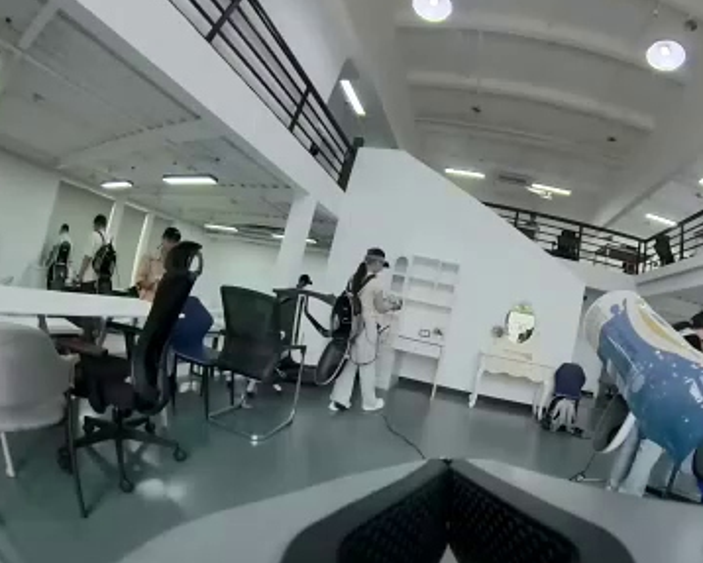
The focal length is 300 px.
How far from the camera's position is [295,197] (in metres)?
4.344

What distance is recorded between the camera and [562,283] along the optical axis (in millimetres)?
3699

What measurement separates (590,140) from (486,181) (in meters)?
3.399

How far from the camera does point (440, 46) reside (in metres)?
5.003

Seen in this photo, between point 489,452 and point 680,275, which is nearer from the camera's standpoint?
point 489,452

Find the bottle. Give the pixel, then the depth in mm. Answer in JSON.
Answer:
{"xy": [664, 377], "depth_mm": 115}

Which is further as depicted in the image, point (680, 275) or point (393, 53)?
point (393, 53)

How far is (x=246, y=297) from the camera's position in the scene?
2.046 meters

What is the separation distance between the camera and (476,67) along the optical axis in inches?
202.96

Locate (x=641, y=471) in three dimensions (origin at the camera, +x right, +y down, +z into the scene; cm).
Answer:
(187.4, 129.6, 112.6)

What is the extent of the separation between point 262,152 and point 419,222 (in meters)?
2.434

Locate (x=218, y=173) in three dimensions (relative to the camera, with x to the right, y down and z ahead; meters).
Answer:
(-2.187, -1.739, 4.868)

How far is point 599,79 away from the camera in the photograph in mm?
3918

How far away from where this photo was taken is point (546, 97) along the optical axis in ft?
16.135

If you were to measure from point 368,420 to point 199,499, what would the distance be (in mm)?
1678

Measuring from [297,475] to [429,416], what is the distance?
178.5cm

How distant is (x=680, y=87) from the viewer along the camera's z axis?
290.5cm

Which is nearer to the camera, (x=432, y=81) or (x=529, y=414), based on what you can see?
(x=529, y=414)
